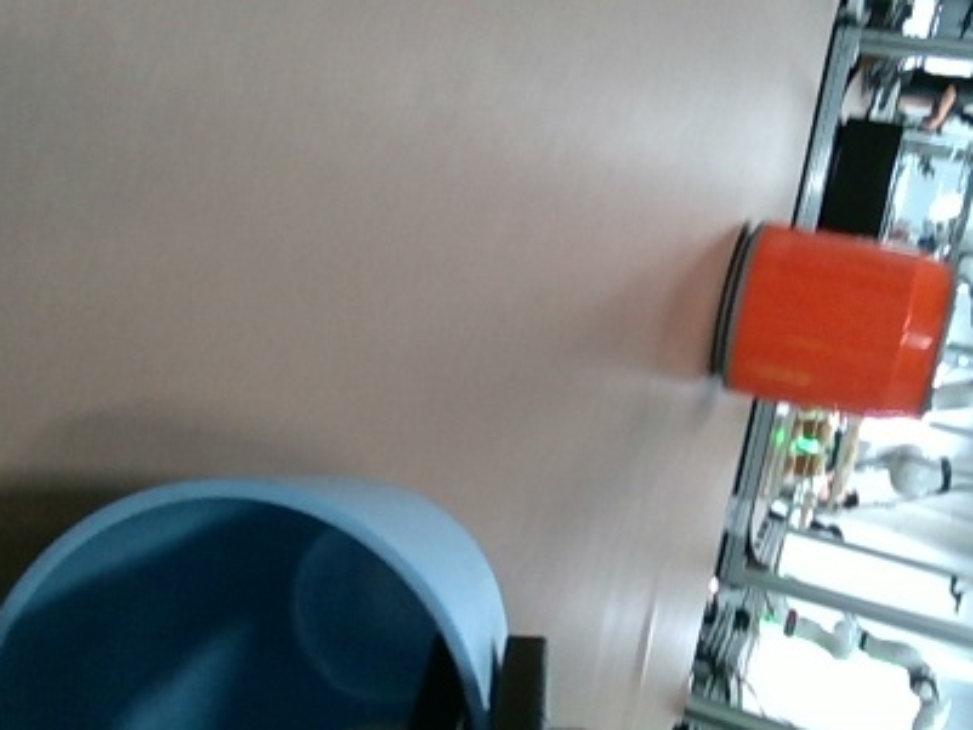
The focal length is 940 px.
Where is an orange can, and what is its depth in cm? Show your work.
Position in the image: (835, 321)
Opposite edges: (818, 405), (847, 235)
Apparent size = √((847 − 818)² + (405 − 235)²) = 172 px
True size ≈ 16.9 cm
Distance = focal length × true size / apparent size = 940 × 16.9 / 172 = 92.4 cm
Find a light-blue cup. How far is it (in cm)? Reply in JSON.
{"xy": [258, 619], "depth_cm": 21.2}
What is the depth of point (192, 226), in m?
0.191
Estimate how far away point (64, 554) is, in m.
0.141
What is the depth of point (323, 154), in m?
0.229
